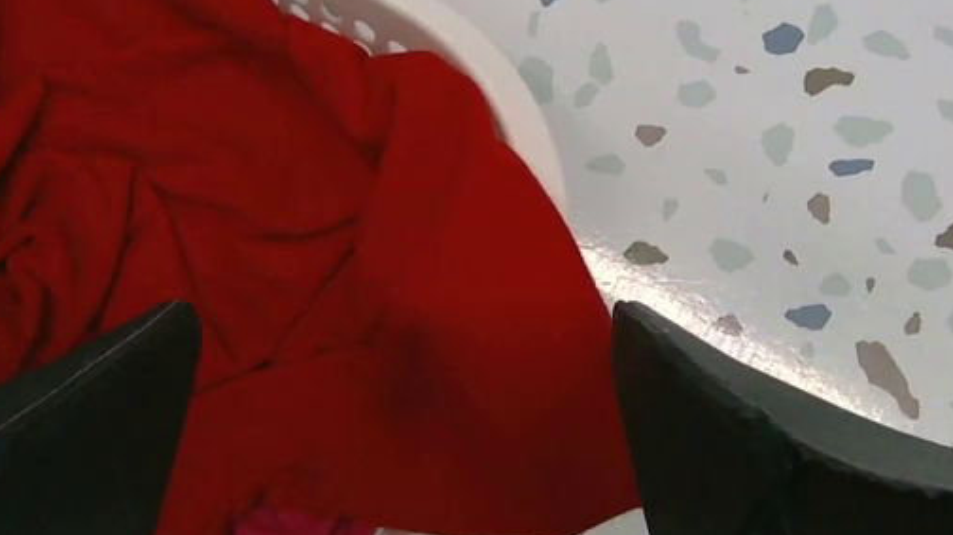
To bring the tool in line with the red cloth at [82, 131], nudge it left.
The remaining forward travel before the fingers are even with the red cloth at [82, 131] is 97 mm.
